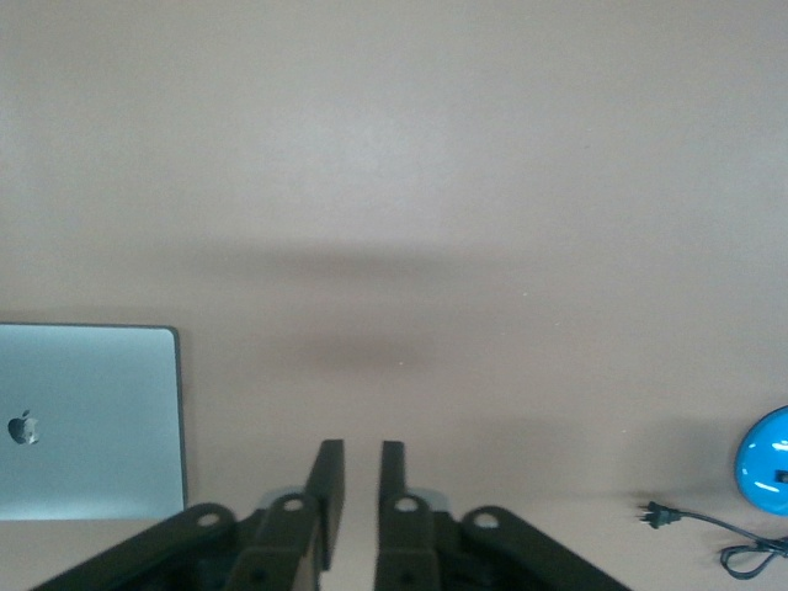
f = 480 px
How far the fingers are from the laptop? -> 0.444 meters.
